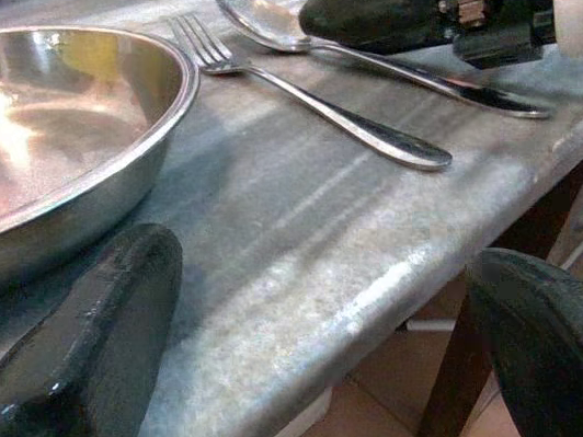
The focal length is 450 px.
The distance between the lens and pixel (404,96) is 0.18 m.
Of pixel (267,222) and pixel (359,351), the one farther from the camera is pixel (267,222).
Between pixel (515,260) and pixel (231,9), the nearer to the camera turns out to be pixel (515,260).
